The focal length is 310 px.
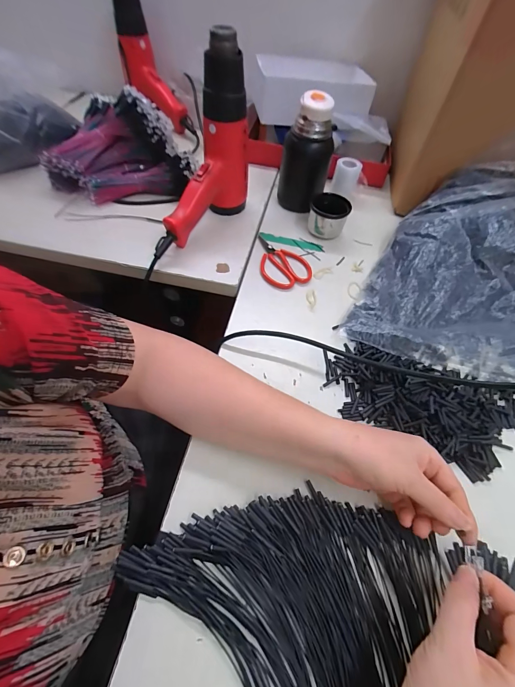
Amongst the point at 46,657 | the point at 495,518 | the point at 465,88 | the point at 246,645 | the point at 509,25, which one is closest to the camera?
the point at 46,657

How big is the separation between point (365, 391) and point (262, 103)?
810 millimetres

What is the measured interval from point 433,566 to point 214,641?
20.5 centimetres

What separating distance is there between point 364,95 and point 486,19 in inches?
9.71

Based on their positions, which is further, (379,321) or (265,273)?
(265,273)

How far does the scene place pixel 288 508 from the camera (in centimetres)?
30.1

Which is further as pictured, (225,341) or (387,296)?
(387,296)

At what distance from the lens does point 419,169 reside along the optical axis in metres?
0.583

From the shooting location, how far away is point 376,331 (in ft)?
1.370

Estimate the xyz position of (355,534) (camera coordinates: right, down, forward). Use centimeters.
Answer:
(9.3, 18.2, 30.0)

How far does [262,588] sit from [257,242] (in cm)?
47.3

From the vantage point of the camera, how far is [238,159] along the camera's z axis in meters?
0.513

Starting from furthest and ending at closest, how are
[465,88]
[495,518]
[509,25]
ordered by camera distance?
[465,88] > [509,25] > [495,518]

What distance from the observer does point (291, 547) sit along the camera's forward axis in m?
0.285

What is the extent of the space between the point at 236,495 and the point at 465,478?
0.248m

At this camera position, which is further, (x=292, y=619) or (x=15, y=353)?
(x=292, y=619)

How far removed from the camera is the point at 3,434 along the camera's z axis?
21.7 cm

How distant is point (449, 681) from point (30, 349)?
359 mm

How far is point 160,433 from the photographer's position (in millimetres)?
520

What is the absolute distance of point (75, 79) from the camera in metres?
0.837

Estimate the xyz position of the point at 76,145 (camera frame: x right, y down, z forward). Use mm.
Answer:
(-315, -345, 548)

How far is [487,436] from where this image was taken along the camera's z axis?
1.172 ft

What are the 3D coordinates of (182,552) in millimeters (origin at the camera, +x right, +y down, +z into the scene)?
(-66, 185, 278)
